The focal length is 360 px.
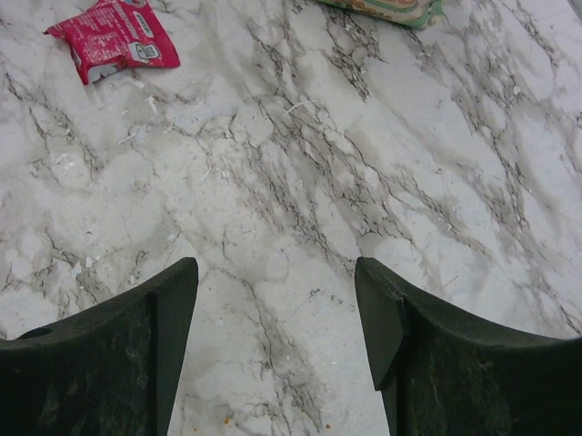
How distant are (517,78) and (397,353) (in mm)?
438

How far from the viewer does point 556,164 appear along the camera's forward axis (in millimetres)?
387

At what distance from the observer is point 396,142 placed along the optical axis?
1.187 ft

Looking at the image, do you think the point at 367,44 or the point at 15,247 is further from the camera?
the point at 367,44

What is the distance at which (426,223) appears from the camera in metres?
0.345

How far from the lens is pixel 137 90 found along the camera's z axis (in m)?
0.333

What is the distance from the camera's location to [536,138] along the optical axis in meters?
0.391

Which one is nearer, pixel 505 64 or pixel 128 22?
pixel 128 22

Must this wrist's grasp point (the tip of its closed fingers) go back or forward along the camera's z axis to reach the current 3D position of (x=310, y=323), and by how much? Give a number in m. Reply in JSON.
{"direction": "forward", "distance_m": 0.156}

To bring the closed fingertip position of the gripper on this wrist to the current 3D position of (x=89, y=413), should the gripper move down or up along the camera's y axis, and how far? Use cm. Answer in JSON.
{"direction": "down", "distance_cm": 2.0}

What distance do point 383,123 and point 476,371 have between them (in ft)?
1.108

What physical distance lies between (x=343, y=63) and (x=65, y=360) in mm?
379

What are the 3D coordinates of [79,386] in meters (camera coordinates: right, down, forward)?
(-0.039, 0.030, 0.064)

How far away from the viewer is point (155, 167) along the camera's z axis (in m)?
0.317

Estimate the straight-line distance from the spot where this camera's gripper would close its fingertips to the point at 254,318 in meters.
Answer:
0.166

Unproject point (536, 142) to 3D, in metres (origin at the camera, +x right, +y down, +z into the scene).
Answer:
(0.269, -0.086, 0.390)

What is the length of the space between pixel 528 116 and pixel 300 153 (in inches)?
10.56

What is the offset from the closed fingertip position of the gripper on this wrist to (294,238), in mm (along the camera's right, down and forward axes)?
(8, -1, 172)

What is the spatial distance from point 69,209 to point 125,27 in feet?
0.578

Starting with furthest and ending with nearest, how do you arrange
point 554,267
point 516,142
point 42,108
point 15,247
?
1. point 516,142
2. point 554,267
3. point 42,108
4. point 15,247

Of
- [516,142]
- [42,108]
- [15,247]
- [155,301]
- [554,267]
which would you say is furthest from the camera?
[516,142]

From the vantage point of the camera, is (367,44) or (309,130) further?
(367,44)

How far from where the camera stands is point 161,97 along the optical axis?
0.334 metres

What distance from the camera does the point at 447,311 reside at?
87mm

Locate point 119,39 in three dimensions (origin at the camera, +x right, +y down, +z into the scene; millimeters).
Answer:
(-157, -164, 322)

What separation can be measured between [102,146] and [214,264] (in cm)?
14.5

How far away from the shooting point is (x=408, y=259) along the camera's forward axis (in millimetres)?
334
